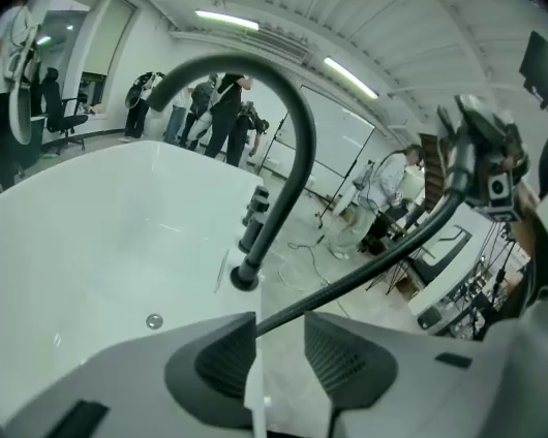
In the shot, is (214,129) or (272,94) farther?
(272,94)

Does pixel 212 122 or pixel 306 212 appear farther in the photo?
pixel 306 212

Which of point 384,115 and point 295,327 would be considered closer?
point 295,327

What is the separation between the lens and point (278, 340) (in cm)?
68.1

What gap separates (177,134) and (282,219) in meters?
3.649

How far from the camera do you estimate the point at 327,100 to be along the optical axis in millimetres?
1781

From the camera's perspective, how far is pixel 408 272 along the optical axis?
172.6cm

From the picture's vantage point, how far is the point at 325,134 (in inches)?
77.36

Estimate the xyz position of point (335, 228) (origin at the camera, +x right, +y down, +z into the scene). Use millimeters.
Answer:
(1050, 157, 2544)

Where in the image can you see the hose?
(366, 271)

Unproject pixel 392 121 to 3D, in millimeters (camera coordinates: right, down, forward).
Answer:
(2749, -2408, 2878)

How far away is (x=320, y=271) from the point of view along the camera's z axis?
134.3 centimetres

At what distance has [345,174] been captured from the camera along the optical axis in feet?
6.912

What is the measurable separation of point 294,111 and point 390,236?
3526 mm

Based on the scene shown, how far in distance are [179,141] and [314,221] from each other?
3.051m

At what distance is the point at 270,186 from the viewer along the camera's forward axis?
9.360ft

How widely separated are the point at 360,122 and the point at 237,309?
247.2 cm

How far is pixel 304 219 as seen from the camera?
224.5 centimetres
